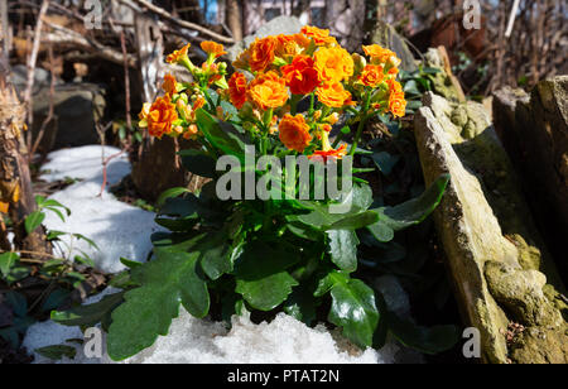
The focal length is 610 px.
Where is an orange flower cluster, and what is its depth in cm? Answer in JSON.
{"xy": [282, 90], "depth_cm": 39.6}
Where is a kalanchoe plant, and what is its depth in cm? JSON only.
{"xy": [265, 227], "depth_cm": 45.4}
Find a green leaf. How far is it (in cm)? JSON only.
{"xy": [157, 302], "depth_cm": 41.3}
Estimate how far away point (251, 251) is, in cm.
44.3
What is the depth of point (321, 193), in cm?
43.9
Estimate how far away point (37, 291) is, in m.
0.591
